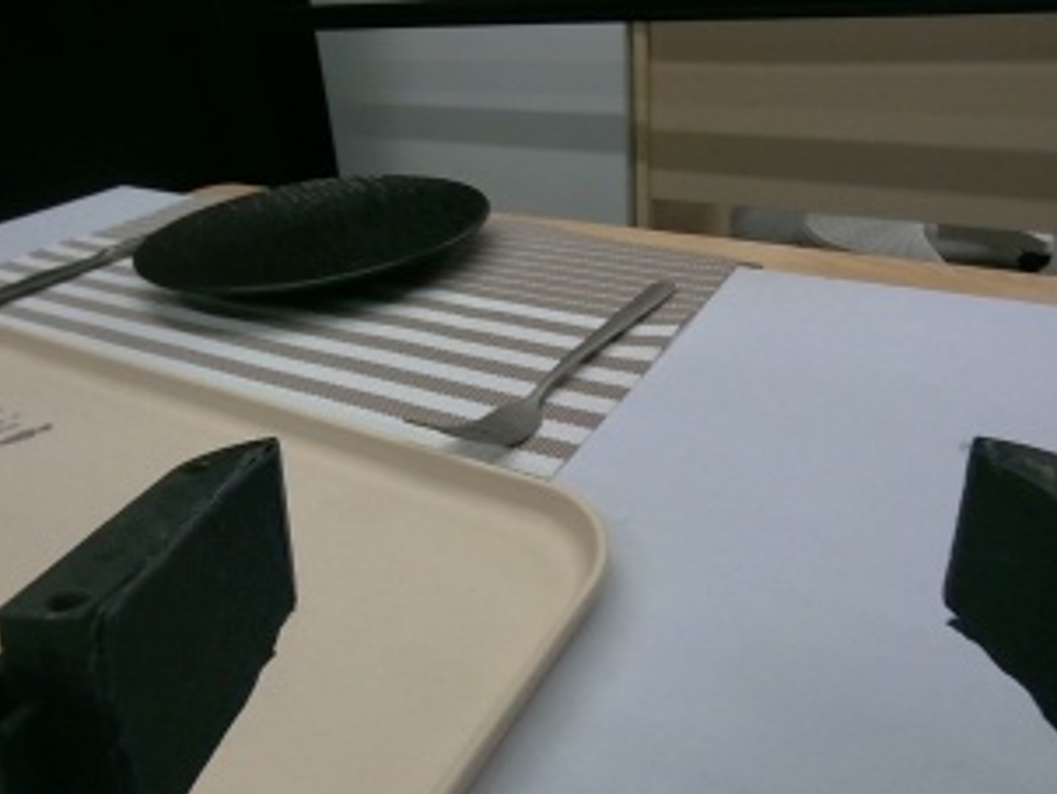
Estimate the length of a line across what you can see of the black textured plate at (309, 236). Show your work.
True size ≈ 20.3 cm
Opposite edges: (134, 263), (486, 205)
Size in the image = √((486 − 134)² + (263 − 205)²) = 357 px
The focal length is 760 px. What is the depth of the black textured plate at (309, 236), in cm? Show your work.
Distance from the camera = focal length × true size ÷ size in the image = 760 × 20.3 ÷ 357 = 43.2 cm
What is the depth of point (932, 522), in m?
0.232
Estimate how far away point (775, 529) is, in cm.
23.4
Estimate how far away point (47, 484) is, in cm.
27.4
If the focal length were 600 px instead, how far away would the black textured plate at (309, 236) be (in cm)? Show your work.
Distance from the camera = focal length × true size ÷ size in the image = 600 × 20.3 ÷ 357 = 34.1 cm
